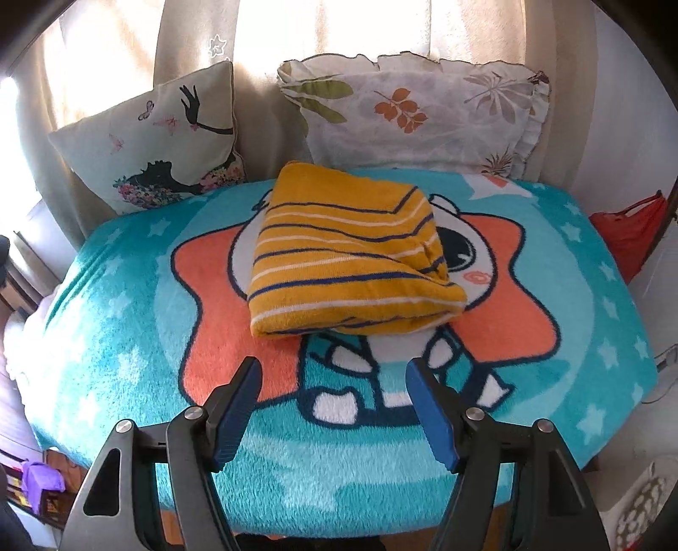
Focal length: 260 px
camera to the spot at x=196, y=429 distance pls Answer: about 7 cm
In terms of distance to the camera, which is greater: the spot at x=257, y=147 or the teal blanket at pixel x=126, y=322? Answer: the spot at x=257, y=147
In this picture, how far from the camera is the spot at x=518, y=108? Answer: about 28 cm
